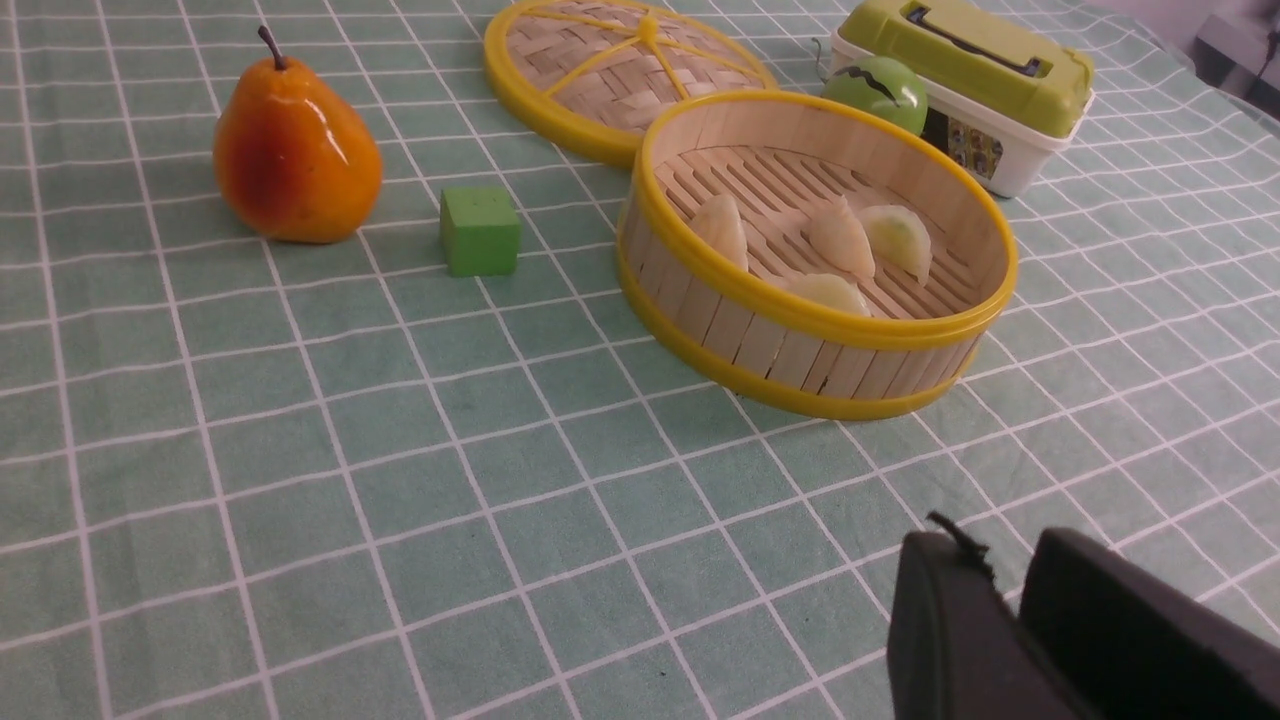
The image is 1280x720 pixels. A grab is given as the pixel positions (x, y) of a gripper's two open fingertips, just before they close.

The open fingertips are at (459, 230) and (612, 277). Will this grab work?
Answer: No

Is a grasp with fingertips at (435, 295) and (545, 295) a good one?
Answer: No

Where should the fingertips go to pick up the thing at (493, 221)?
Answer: [[421, 247], [525, 246]]

